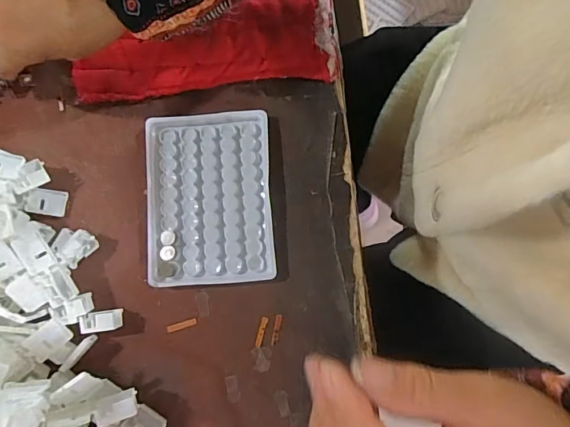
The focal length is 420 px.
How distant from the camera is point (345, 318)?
309 millimetres

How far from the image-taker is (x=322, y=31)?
1.123 feet

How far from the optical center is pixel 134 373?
0.31m

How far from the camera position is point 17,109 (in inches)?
13.98

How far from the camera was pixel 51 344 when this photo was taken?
29.9 centimetres

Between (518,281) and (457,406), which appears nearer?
(457,406)

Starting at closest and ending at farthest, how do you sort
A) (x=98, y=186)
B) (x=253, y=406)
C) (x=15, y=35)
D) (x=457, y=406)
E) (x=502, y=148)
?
(x=457, y=406)
(x=502, y=148)
(x=15, y=35)
(x=253, y=406)
(x=98, y=186)

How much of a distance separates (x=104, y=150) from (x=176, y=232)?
0.09 meters

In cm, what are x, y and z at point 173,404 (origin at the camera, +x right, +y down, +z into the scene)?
(-8.0, 13.8, 30.8)

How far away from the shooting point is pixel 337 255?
1.035 ft

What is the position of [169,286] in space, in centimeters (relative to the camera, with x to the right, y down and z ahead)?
(-8.4, 5.4, 31.4)

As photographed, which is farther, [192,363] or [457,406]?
[192,363]

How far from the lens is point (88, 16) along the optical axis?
276 millimetres

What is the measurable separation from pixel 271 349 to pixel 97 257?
14.9 cm

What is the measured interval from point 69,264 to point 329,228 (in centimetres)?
19.6

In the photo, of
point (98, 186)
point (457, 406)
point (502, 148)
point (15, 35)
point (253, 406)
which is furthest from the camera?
point (98, 186)

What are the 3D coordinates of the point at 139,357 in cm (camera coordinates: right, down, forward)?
(-10.7, 10.6, 31.5)

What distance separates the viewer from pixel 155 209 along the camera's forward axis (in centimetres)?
32.8

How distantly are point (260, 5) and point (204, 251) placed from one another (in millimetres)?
205

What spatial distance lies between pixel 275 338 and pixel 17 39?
25.9 centimetres

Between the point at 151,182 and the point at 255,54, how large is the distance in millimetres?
131

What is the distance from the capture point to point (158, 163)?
13.16 inches

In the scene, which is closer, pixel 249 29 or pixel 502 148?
pixel 502 148
